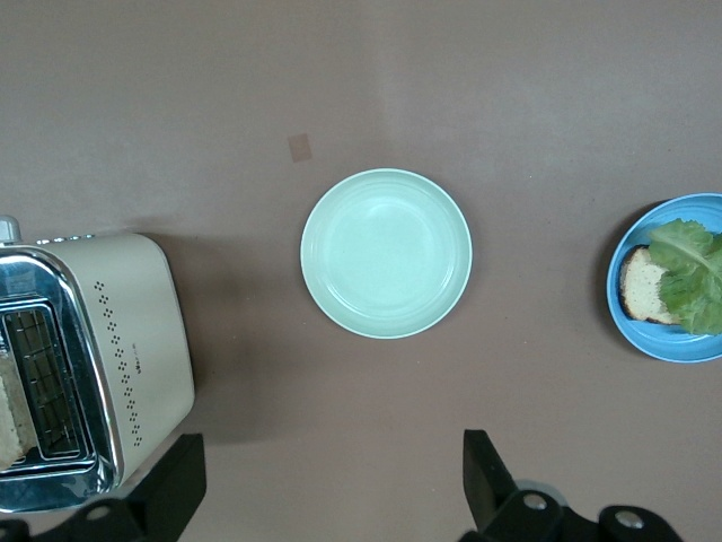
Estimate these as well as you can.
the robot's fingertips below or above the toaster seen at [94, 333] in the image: below
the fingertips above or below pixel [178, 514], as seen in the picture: above
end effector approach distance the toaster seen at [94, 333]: 22.0 centimetres
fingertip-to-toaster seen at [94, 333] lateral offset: left by 23.0 centimetres
